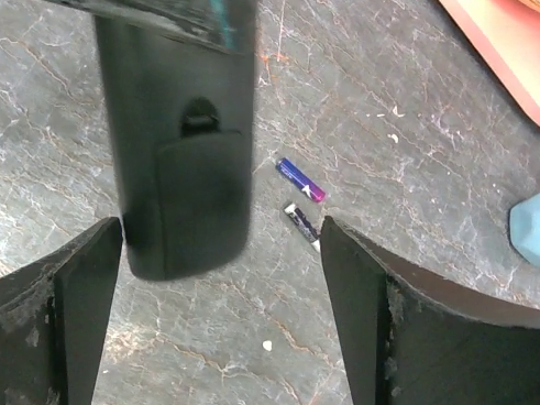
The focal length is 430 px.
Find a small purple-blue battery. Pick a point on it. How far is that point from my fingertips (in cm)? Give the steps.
Where the fingertips would meet: at (219, 228), depth ≈ 14.9 cm
Small purple-blue battery: at (285, 166), depth ≈ 32.1 cm
Forward = object depth - fingertip depth = 32.1 - 14.9 = 17.2 cm
Right of the fingertips ≈ 4.7 cm
Down from the fingertips ≈ -2.5 cm
Straight-line distance = √(forward² + right² + down²) = √(17.2² + 4.7² + (-2.5)²) = 18.0 cm
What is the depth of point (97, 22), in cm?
10.8
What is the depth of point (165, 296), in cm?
28.3
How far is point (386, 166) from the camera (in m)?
0.36
